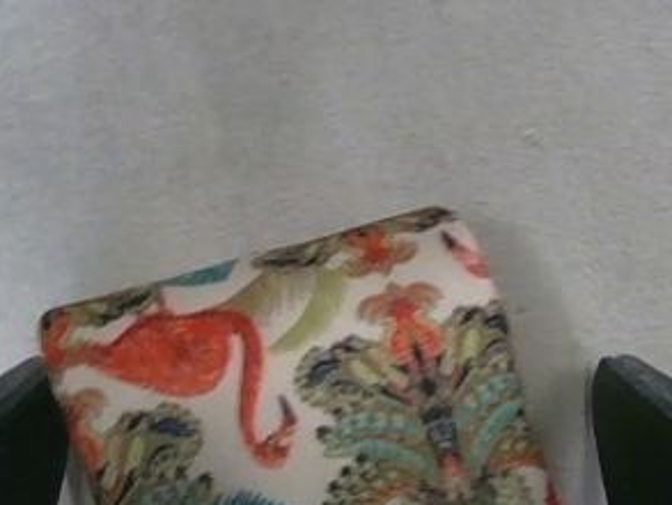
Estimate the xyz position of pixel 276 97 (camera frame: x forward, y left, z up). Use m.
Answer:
(0.147, 0.009, 0.023)

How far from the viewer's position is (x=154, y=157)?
14.9 cm

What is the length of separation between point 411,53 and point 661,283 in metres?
0.052

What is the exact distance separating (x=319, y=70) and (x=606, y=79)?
0.042 m

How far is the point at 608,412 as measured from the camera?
0.465 feet

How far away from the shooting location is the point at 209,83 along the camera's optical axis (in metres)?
0.147

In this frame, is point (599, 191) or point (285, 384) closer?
point (285, 384)

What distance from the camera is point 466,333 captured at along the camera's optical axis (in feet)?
0.375

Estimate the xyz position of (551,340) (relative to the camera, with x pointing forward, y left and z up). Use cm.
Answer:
(15.3, -3.3, -1.4)

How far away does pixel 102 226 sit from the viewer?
0.150 m

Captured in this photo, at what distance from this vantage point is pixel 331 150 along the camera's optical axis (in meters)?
0.148

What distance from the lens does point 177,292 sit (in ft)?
0.390

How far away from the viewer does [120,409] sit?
0.365ft

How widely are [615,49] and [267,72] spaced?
5.1 centimetres

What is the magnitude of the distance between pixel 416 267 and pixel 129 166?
0.173 feet

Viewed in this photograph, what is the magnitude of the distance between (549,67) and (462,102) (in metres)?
0.014

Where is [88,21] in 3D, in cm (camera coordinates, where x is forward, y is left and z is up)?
(14.6, 3.6, 3.3)

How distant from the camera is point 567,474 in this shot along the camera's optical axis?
15.6 cm
